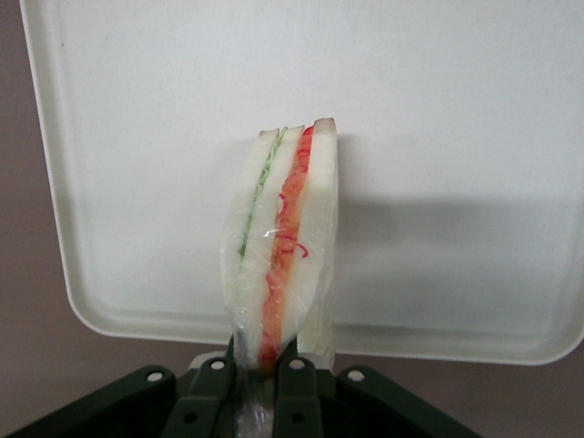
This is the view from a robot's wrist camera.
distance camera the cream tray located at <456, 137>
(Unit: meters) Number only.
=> 0.230
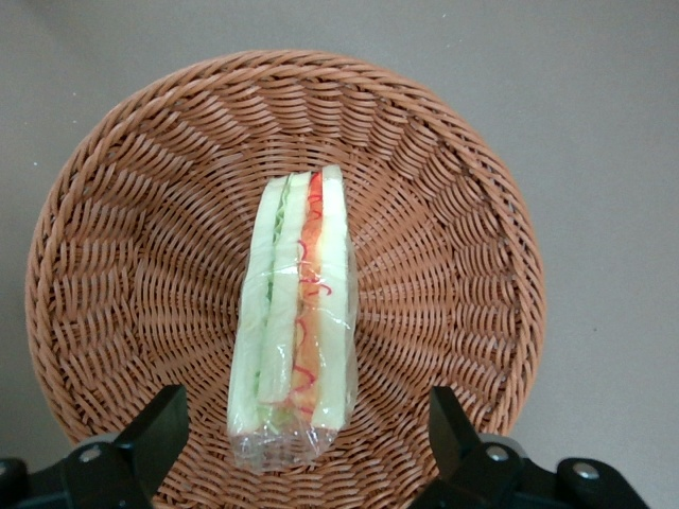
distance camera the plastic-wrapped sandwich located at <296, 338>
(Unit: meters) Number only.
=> 0.174
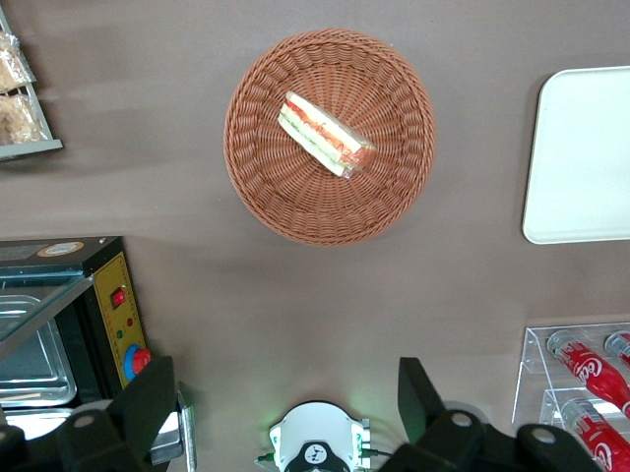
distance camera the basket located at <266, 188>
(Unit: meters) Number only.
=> 0.584
